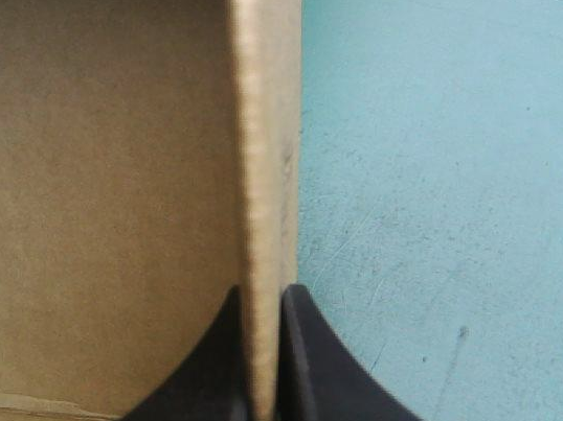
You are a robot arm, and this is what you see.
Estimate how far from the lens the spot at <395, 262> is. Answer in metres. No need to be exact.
about 0.44 m
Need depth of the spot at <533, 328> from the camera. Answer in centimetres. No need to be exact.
about 42 cm
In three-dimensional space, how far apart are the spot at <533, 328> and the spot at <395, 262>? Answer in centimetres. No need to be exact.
about 11 cm
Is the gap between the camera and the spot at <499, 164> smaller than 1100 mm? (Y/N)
Y
